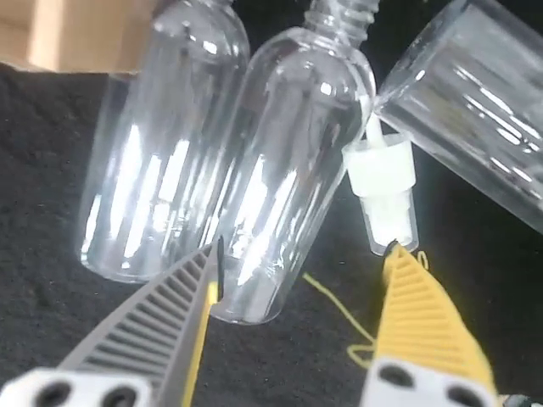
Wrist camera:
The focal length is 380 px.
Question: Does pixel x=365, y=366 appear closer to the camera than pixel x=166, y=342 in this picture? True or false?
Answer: False.

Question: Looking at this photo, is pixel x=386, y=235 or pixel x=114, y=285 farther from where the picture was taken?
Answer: pixel x=114, y=285

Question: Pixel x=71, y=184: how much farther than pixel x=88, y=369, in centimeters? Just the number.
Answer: 10.8

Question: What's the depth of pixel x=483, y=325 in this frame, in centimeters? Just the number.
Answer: 16.4

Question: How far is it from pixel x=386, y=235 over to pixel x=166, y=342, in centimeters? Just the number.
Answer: 8.9

